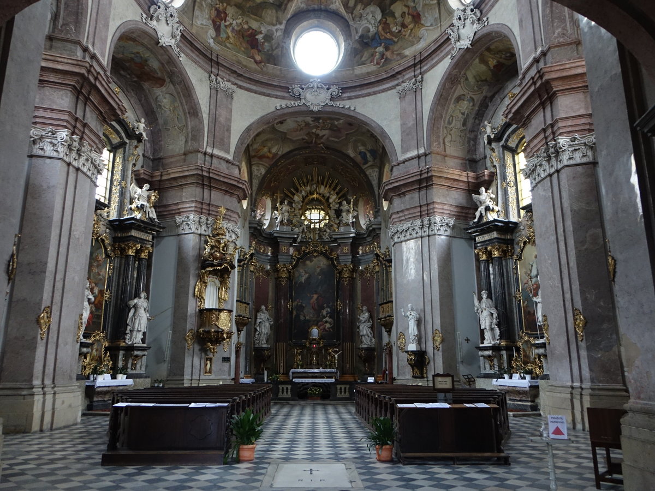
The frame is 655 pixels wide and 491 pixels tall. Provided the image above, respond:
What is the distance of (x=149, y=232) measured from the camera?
16.9 meters

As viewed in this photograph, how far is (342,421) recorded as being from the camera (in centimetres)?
1247

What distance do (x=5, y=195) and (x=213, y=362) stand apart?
41.2 ft

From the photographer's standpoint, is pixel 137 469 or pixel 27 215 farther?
pixel 27 215

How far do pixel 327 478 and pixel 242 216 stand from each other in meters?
17.3

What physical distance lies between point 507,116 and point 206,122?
10589 mm

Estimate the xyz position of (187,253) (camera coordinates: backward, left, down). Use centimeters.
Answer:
(-1723, 464, 26)

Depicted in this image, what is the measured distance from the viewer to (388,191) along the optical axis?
19500mm

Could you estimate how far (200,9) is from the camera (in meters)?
18.6

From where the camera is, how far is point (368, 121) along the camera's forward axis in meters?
20.5

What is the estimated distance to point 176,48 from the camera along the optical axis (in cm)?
1725

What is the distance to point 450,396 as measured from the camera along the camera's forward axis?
24.8 feet

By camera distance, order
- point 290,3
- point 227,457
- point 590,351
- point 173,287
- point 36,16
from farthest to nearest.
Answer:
point 290,3 → point 173,287 → point 590,351 → point 227,457 → point 36,16

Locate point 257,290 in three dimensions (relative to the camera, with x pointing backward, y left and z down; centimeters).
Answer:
(-2436, 329, 211)

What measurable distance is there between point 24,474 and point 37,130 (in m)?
6.87

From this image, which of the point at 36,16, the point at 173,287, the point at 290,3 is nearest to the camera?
the point at 36,16

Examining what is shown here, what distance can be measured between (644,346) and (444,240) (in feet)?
40.9

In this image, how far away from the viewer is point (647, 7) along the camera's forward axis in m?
4.62

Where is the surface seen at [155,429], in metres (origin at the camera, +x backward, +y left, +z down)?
(-7.24, 2.39, 2.56)

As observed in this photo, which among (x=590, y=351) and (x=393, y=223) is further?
(x=393, y=223)

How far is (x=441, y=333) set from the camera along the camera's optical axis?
16.7 meters

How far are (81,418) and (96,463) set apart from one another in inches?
226

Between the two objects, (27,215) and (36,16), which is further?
(27,215)
